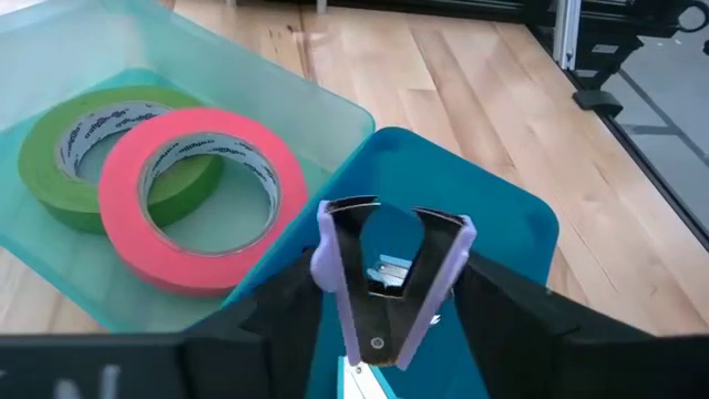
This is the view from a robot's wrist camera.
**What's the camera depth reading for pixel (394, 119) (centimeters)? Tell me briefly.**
I'd estimate 34.8 cm.

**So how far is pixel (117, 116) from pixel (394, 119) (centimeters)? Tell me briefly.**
approx 23.1 cm

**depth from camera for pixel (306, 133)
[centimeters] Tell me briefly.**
Its depth is about 27.1 cm.

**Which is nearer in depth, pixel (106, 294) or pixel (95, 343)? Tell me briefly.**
pixel (95, 343)

